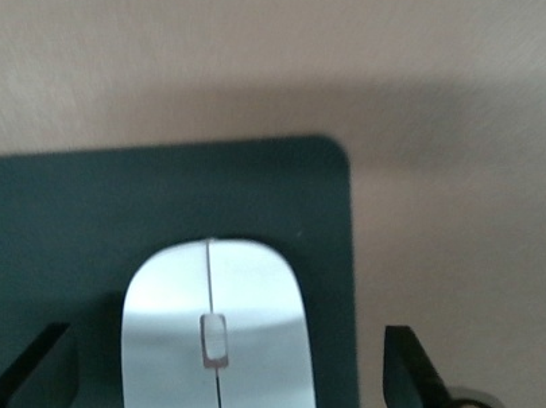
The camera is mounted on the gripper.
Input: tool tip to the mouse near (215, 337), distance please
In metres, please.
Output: 0.007
